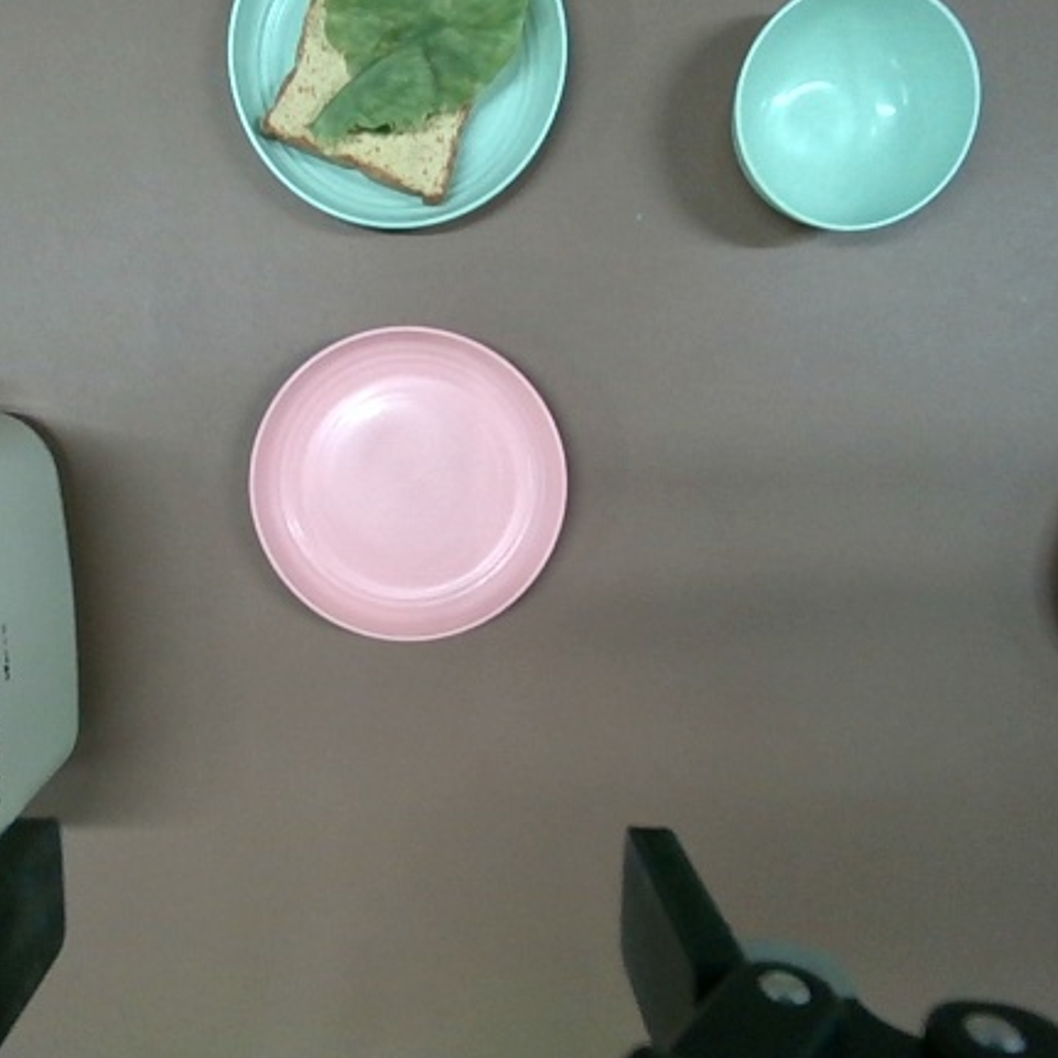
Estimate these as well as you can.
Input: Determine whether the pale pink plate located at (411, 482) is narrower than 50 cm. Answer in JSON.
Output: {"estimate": true}
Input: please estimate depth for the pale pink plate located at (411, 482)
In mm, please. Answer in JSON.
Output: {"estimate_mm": 616}
